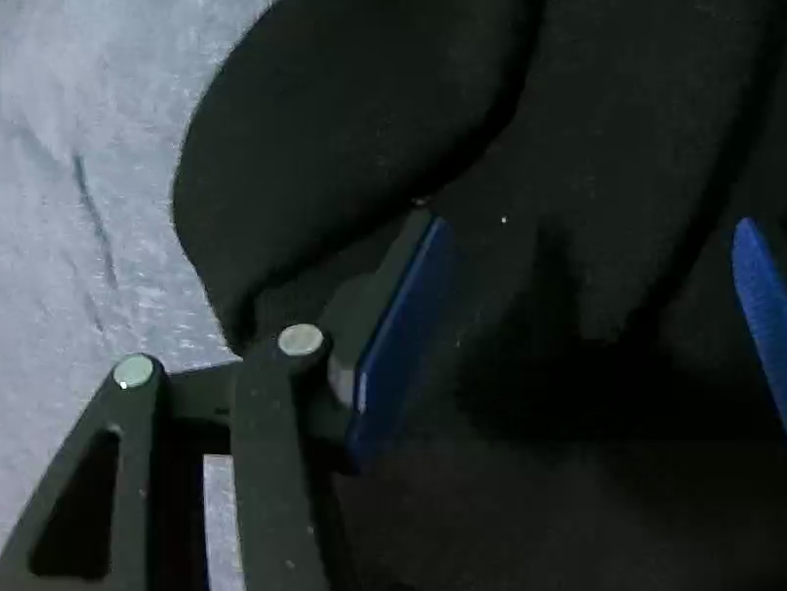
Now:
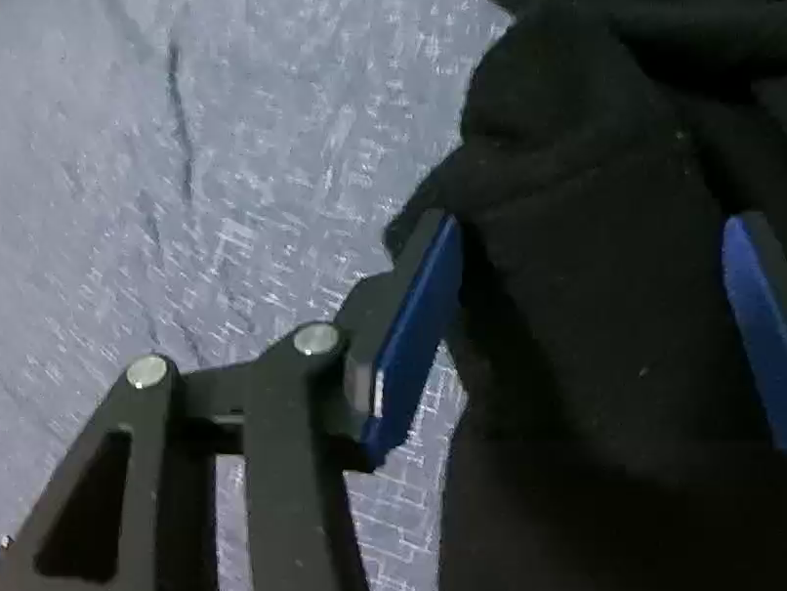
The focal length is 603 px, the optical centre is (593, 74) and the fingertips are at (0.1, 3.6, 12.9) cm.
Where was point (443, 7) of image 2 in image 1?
[244, 32]
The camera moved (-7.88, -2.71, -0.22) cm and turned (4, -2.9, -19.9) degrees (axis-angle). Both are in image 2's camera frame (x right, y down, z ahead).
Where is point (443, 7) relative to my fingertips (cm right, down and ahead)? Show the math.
In image 1: (244, 32)
Lens distortion: too large to triangulate
Estimated depth ≈ 29.5 cm
Right of the camera ≈ -7.5 cm
Down from the camera ≈ -3.4 cm
Offset = (right, down, depth) − fingertips = (-7.5, -3.4, 29.5) − (0.1, 3.6, 12.9) = (-7.6, -7.0, 16.6) cm
Between the fingers? no
